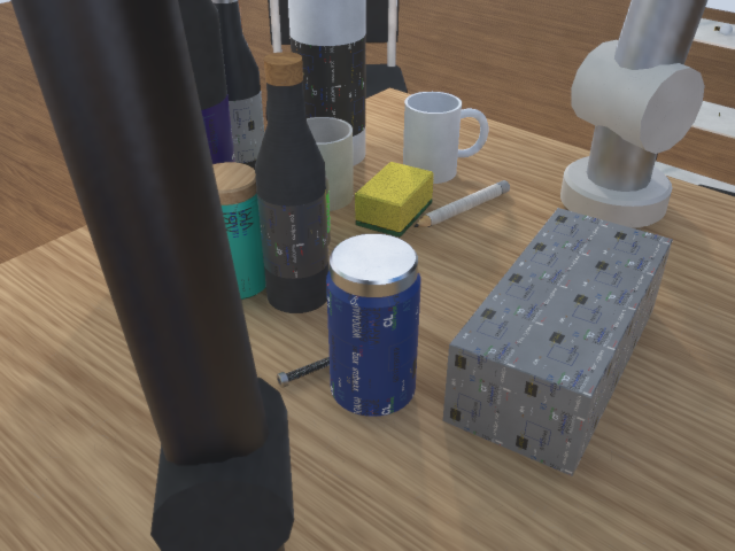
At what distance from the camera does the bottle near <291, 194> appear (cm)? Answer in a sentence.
The camera is 62.5 cm from the bottle near <291, 194>.
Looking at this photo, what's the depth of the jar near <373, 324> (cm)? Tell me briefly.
53.1 cm from the camera.
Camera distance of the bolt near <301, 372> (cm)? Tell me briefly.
62.1 cm.
